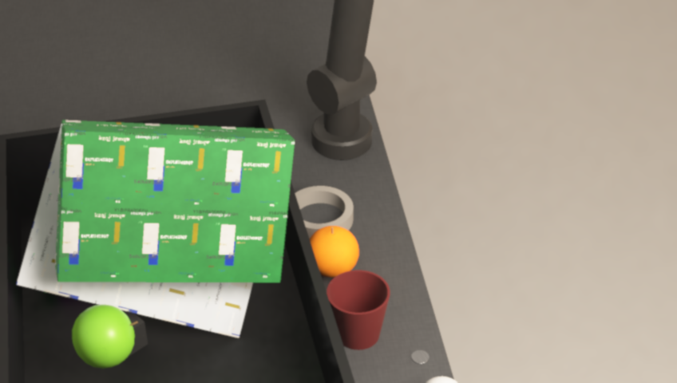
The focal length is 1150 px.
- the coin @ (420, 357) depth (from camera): 5 feet
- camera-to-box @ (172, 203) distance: 5 feet
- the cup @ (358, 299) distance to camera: 5 feet
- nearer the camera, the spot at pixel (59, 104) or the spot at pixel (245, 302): The spot at pixel (245, 302)
